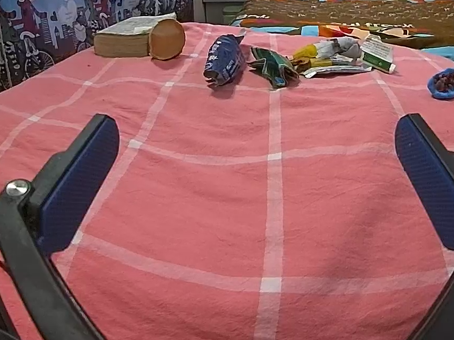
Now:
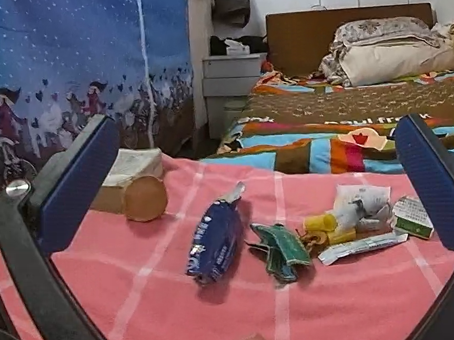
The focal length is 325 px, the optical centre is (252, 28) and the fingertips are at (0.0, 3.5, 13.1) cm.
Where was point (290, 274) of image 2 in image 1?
[281, 82]
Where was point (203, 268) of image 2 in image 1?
[217, 68]
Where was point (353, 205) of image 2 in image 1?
[330, 42]
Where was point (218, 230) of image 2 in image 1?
[227, 49]
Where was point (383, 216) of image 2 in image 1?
[354, 55]
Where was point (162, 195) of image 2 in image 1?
[181, 36]
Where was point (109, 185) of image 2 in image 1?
[135, 34]
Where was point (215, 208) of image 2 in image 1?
[224, 37]
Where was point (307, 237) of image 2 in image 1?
[294, 61]
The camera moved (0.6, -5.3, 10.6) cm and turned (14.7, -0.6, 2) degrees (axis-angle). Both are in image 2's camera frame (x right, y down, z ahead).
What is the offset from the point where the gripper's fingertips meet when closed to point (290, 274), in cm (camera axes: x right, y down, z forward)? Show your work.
Match in image 1: (281, 82)
Lens distortion: too large to triangulate
Depth by eye ≈ 19.0 cm
Right of the camera ≈ 2.9 cm
Down from the camera ≈ 18.5 cm
Offset = (right, down, depth) − fingertips = (2.9, 18.5, 19.0) − (0.0, 3.5, 13.1) = (2.9, 15.0, 5.9) cm
Between the fingers? no
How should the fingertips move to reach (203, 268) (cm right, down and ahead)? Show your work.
Match in image 1: (217, 68)
Lens distortion: too large to triangulate
Depth by eye ≈ 18.1 cm
Right of the camera ≈ -3.5 cm
Down from the camera ≈ 17.1 cm
Offset = (right, down, depth) − fingertips = (-3.5, 17.1, 18.1) − (0.0, 3.5, 13.1) = (-3.5, 13.6, 5.0) cm
Between the fingers? no
